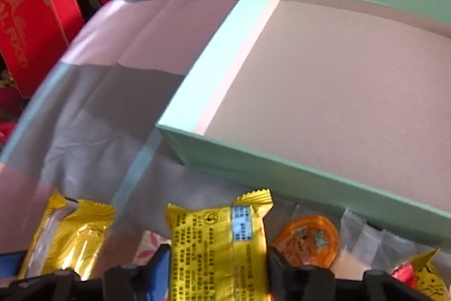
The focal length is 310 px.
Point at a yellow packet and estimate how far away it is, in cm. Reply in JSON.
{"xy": [218, 295], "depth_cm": 11.1}
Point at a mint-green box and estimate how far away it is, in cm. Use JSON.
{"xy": [381, 96], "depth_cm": 22.2}
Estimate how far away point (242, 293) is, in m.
0.110
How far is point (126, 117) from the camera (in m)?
0.282
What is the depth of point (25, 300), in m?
0.069
